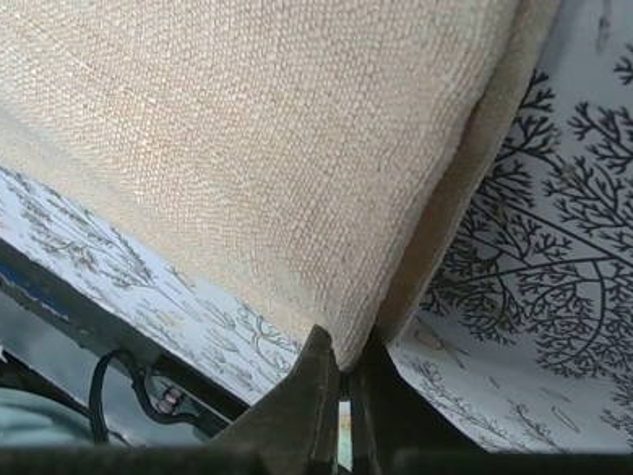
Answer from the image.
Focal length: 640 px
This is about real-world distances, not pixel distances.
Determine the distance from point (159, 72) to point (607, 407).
A straight line from point (159, 72) to point (607, 407) would be 0.102 m long.

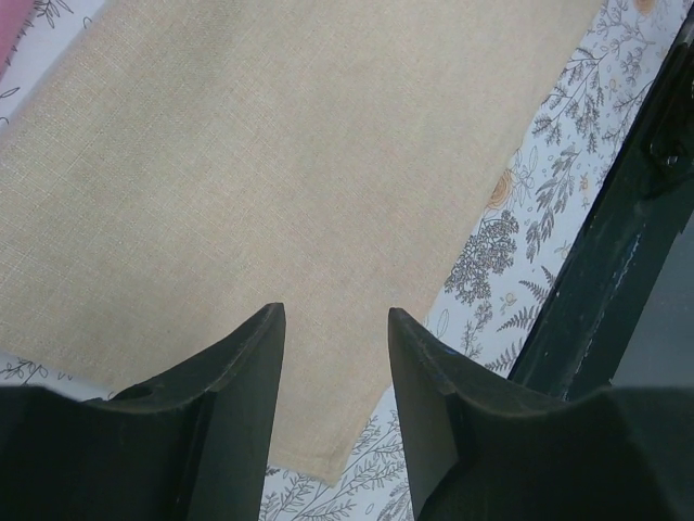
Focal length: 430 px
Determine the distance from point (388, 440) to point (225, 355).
A straight line from point (388, 440) to point (225, 355) would be 0.222 m long.

